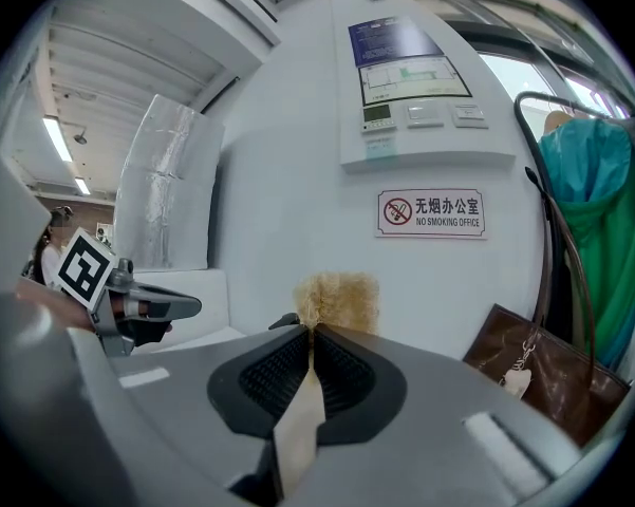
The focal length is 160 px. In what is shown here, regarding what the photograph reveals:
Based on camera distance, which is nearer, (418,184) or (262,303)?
(418,184)

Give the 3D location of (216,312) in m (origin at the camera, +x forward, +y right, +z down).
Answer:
(0.550, -0.400, 0.236)

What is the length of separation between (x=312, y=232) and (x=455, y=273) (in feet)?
1.19

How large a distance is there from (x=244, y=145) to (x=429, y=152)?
2.392ft

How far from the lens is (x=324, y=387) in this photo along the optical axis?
92 millimetres

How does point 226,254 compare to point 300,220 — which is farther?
point 226,254

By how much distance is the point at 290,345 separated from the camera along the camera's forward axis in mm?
86

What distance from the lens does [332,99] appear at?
0.41m

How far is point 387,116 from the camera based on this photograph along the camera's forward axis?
0.30 metres

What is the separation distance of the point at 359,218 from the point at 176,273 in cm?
62.2

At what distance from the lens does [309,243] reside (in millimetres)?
443

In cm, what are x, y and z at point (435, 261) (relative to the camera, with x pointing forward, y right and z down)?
(30.0, 25.5, 1.9)

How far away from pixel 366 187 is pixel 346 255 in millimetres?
179

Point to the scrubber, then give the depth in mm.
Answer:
(337,298), 118 mm

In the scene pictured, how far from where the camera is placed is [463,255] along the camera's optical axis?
0.27 metres

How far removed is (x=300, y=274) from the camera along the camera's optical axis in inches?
17.77

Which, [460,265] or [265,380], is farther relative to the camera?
[460,265]

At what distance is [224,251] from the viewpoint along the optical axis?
24.44 inches
